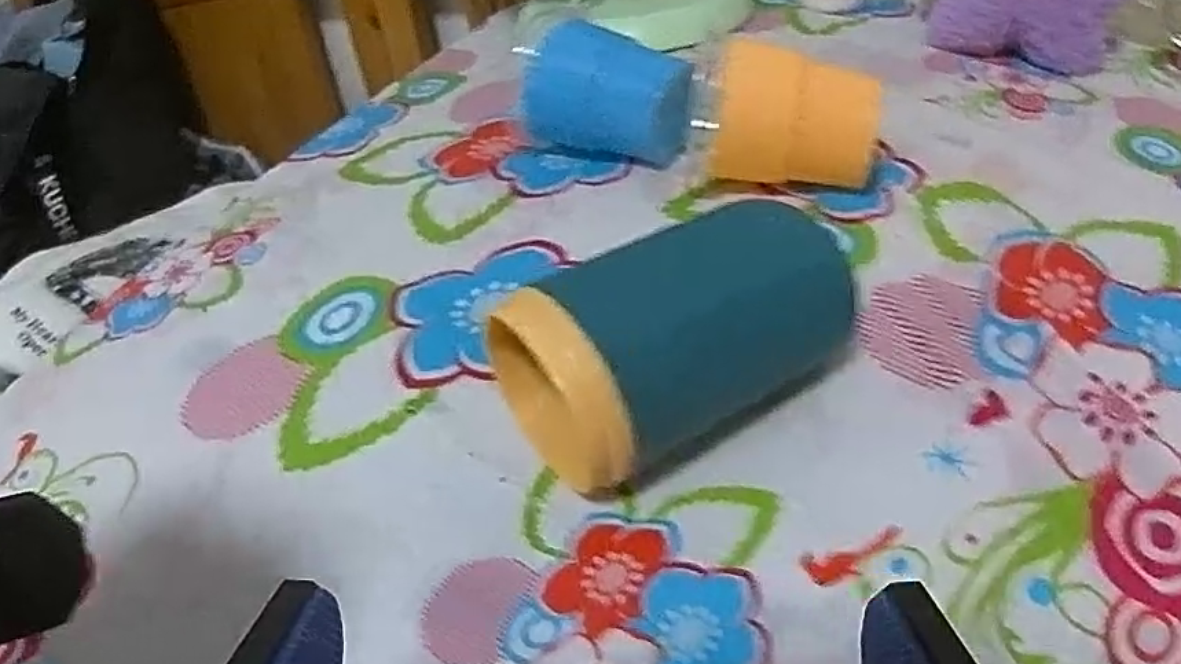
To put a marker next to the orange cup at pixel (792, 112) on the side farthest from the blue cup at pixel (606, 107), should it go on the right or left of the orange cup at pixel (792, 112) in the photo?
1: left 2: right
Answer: 2
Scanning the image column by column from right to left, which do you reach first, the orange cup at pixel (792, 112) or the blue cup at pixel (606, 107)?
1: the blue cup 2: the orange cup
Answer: 2
